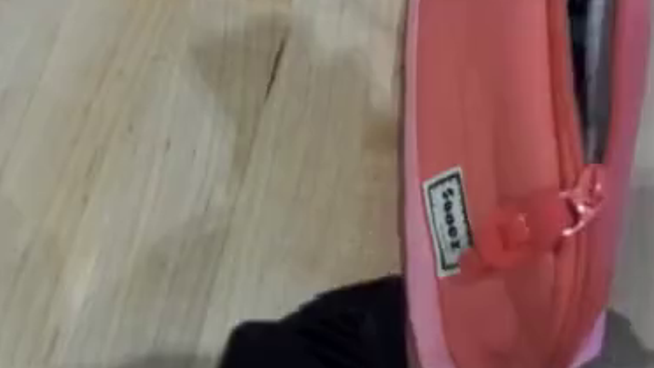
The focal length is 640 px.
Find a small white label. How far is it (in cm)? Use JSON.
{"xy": [445, 196], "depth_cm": 23.2}
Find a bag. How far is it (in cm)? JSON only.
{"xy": [528, 39], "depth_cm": 20.7}
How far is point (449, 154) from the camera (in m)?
0.232
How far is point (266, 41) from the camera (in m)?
0.287
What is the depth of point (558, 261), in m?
0.187
